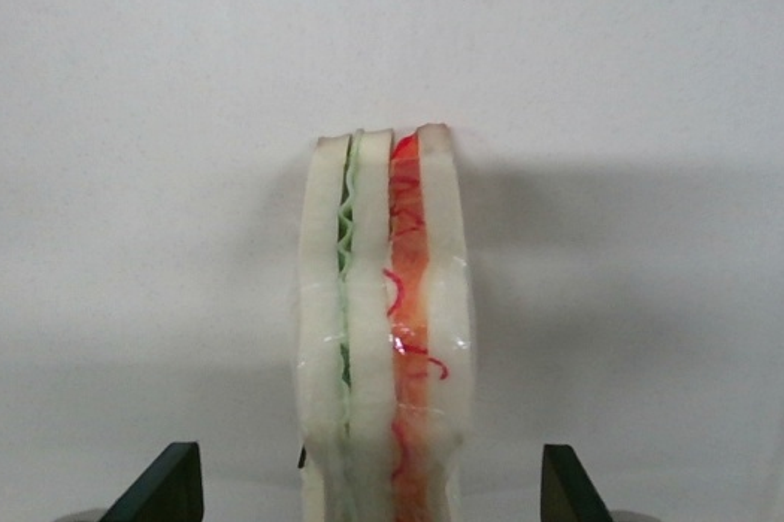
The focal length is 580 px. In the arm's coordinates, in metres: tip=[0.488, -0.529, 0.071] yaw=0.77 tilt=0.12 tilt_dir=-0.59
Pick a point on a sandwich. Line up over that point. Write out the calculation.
Sandwich: at (384, 378)
Where the gripper would land: (376, 452)
Offset right in the image ≈ 0.003 m
Offset up in the image ≈ 0.025 m
Image right, in the arm's axes = (cos(yaw), sin(yaw)) = (cos(0.77), sin(0.77)) = (0.718, 0.696)
Image up, in the arm's axes = (-sin(yaw), cos(yaw)) = (-0.696, 0.718)
Move = offset right × image right + offset up × image up = 0.003 × (0.718, 0.696) + 0.025 × (-0.696, 0.718) = (-0.015, 0.020) m
New position = tip + move = (0.488, -0.529) + (-0.015, 0.020) = (0.473, -0.509) m
Distance to move = √((-0.015)² + 0.020²) = 0.025 m
Already lined up (within 0.02 m)? 0.025 ≥ 0.02, so no
